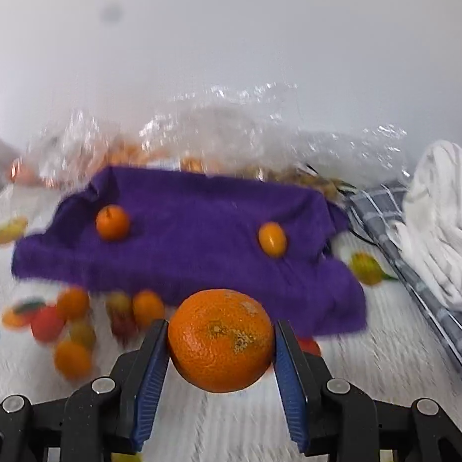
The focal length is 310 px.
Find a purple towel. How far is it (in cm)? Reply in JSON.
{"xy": [193, 237], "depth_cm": 37.3}
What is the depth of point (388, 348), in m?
0.263
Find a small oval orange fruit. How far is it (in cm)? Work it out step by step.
Location: (270, 233)
Edge pixels: (267, 223), (278, 257)
Apparent size = √((278 - 267)² + (257 - 223)²) = 36 px
Physical size ≈ 4.2 cm
Distance = focal length · physical size / apparent size = 310 · 4.2 / 36 = 36.2 cm
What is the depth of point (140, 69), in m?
0.459
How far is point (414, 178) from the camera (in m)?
0.398
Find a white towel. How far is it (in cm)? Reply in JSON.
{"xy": [456, 255], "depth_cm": 27.7}
